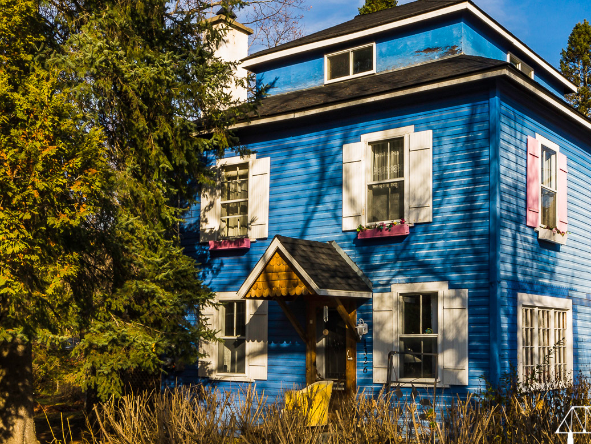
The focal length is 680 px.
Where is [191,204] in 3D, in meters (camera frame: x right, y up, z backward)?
(-2.21, 0.37, -14.59)

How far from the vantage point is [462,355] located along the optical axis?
1075 cm

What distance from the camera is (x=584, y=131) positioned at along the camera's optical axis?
14182mm

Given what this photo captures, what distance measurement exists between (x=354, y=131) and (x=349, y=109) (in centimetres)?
42

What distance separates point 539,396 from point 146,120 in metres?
8.19

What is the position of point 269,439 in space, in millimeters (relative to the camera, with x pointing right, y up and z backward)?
(-198, -1690, -5271)

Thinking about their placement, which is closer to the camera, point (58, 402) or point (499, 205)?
point (499, 205)

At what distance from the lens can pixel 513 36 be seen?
15.7 metres

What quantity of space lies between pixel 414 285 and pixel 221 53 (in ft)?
29.7

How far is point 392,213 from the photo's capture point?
1220 cm

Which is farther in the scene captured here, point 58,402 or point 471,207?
point 58,402

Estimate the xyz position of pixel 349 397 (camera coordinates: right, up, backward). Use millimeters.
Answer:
(873, -2851, -11006)

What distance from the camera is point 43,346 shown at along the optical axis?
1625 cm

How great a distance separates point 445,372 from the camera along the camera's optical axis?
10.8m

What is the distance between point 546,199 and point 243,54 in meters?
9.21

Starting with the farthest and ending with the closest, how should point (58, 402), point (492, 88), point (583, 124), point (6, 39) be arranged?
point (58, 402) → point (583, 124) → point (492, 88) → point (6, 39)

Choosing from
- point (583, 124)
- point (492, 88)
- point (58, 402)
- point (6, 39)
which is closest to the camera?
point (6, 39)

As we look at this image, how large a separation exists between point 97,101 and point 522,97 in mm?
7363

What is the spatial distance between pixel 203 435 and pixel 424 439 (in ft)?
6.58

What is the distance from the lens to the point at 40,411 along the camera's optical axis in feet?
57.9

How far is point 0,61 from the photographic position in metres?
9.41

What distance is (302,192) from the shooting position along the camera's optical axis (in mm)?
13266

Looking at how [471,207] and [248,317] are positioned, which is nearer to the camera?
[471,207]
